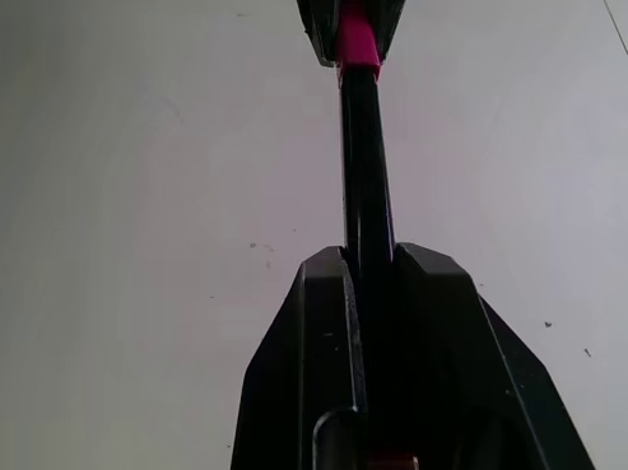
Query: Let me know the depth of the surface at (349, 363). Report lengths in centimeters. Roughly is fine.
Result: Close to 6 cm.
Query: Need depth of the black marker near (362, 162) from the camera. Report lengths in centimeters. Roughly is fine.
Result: Looks like 10 cm.
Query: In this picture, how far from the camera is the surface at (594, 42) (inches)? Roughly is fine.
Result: It's about 13 in away.
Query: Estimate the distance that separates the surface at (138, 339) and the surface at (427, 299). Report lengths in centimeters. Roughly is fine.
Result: About 13 cm apart.
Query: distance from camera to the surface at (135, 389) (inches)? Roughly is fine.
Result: Close to 6 in.
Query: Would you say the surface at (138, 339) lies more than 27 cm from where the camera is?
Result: no
